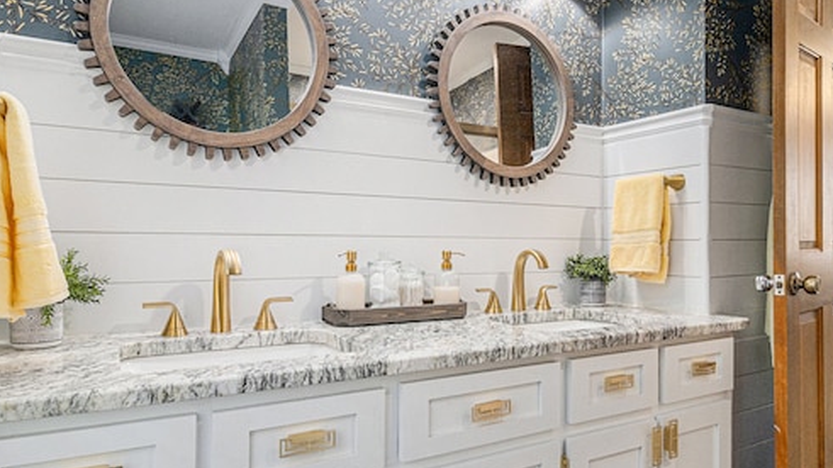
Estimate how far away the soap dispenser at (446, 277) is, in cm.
205.9
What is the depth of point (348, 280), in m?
1.824
